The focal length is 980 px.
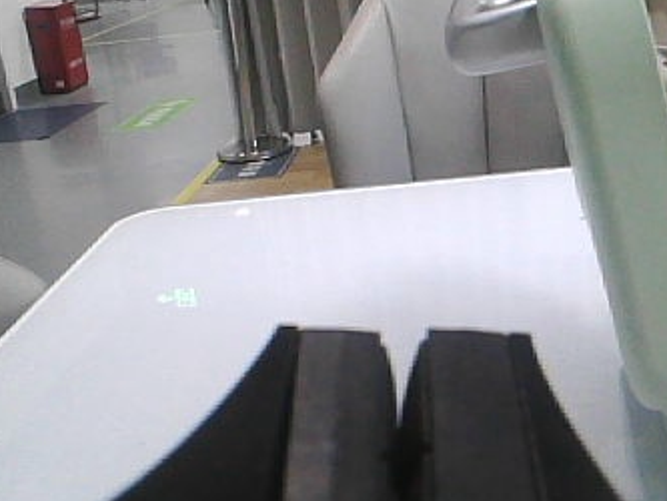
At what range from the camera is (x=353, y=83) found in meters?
1.419

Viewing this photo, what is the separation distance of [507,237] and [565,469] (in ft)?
2.292

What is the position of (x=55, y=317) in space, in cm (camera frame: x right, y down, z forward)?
(-20.5, 4.9, 75.6)

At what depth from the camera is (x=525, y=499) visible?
8.6 centimetres

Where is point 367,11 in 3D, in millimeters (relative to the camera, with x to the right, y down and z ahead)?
(51, -361, 1468)

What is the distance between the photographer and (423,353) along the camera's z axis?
4.29 inches

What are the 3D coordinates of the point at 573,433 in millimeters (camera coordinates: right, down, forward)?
(23, 18, 96)

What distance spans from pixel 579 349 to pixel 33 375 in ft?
1.153

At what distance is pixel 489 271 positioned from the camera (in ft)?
2.367

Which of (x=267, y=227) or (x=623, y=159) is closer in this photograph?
(x=623, y=159)

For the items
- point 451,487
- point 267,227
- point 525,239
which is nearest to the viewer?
point 451,487

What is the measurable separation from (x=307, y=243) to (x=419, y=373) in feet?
2.380

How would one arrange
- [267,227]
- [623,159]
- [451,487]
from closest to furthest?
[451,487] < [623,159] < [267,227]

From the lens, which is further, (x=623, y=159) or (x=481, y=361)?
(x=623, y=159)

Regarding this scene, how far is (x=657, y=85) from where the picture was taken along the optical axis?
30.9 centimetres

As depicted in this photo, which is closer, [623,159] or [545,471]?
[545,471]

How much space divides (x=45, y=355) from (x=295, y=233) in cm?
24.8

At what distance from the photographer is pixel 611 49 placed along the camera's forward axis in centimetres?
30.9

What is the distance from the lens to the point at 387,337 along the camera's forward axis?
646 millimetres

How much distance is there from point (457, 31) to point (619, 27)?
0.081 m

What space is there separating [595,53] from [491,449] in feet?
0.799

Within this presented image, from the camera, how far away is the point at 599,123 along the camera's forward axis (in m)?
0.317

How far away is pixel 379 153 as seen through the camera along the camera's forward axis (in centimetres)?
145.9
